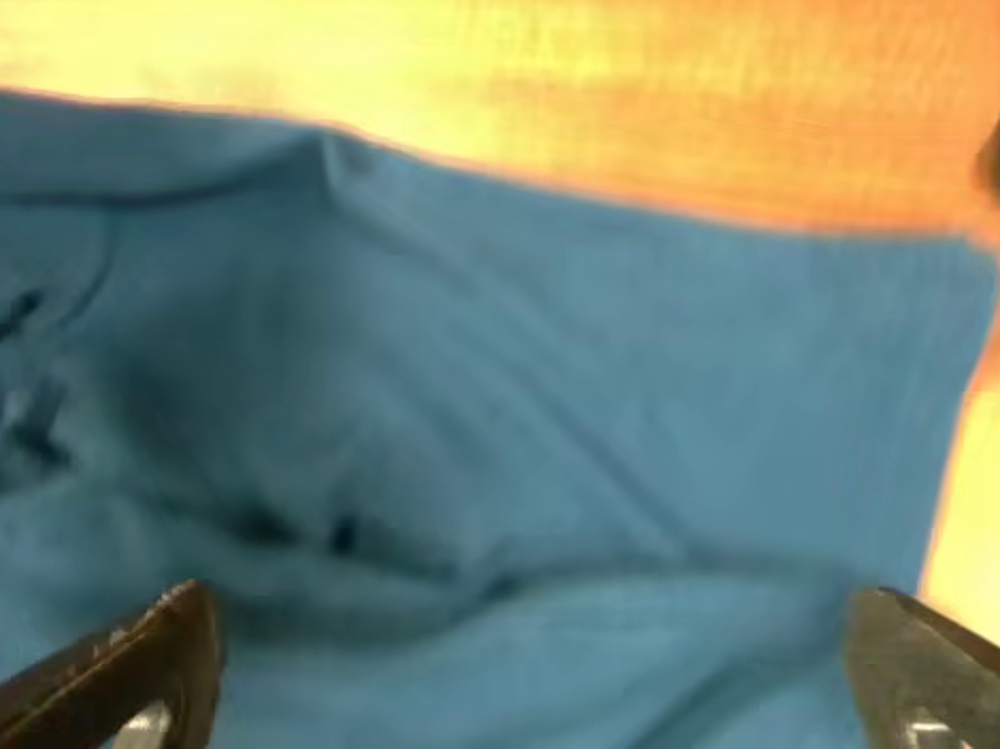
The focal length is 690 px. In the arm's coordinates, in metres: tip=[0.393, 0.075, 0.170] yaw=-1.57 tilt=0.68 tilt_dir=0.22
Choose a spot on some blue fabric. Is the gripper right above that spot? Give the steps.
Blue fabric: at (524, 430)
Spot straight below the gripper: (630, 561)
Error right in the picture ≈ -0.042 m
Error up in the picture ≈ 0.050 m
Picture right, in the arm's axes = (cos(yaw), sin(yaw)) = (cos(-1.57), sin(-1.57)) = (0.001, -1.000)
Picture up, in the arm's axes = (-sin(yaw), cos(yaw)) = (1.000, 0.001)
Move = error right × picture right + error up × picture up = -0.042 × (0.001, -1.000) + 0.050 × (1.000, 0.001) = (0.050, 0.042) m
Goal = tip + move = (0.393, 0.075) + (0.050, 0.042) = (0.443, 0.117) m
Distance to move = √(0.050² + 0.042²) = 0.065 m
Lined up (within 0.02 m)? 0.065 ≥ 0.02, so no
